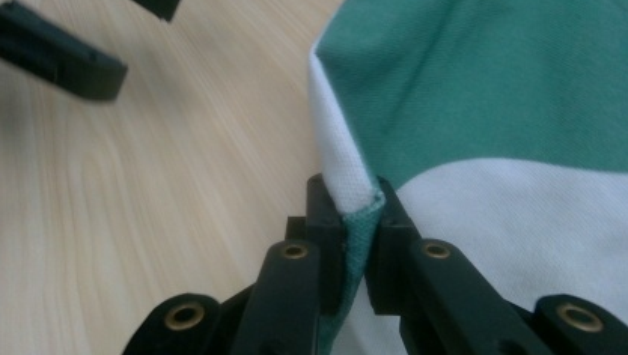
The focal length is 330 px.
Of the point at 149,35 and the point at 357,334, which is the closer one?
the point at 357,334

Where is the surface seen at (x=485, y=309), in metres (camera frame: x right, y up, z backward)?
(0.028, -0.022, -0.054)

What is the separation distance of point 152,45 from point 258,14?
0.082 metres

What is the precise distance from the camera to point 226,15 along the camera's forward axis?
0.251 meters

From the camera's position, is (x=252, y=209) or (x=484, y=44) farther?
(x=484, y=44)

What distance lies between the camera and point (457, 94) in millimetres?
189

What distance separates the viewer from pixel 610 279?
0.417 ft

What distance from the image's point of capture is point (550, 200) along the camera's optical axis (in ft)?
0.525

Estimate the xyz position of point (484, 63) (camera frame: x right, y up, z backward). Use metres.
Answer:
(0.104, 0.069, -0.198)

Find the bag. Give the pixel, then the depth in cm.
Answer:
[508, 109], 18.8 cm

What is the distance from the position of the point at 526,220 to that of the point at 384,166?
7.0cm

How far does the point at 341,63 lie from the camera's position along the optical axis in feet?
0.492

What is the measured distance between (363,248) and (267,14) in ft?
0.754

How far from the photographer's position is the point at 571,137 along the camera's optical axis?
178 millimetres

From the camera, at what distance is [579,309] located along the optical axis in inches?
2.25

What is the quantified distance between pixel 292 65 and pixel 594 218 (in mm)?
185

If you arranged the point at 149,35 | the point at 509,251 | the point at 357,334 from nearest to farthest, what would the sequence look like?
the point at 357,334 → the point at 509,251 → the point at 149,35

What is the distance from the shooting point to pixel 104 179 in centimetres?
16.8
